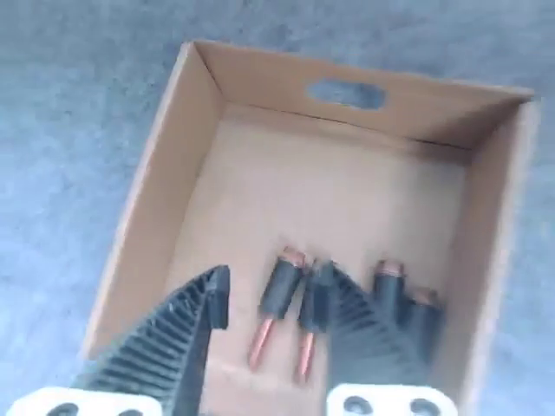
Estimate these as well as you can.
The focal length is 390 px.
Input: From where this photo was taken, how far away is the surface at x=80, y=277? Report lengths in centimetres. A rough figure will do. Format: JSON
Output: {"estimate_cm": 28}
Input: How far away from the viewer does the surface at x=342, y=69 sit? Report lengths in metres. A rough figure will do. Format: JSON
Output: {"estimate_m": 0.22}
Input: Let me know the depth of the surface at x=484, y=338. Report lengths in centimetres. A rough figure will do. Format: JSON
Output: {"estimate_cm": 18}
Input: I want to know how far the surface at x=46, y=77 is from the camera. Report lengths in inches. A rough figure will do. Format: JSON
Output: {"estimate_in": 13}
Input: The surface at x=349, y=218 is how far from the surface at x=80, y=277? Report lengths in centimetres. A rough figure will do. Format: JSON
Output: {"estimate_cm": 20}
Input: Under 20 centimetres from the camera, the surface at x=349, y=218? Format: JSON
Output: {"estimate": false}
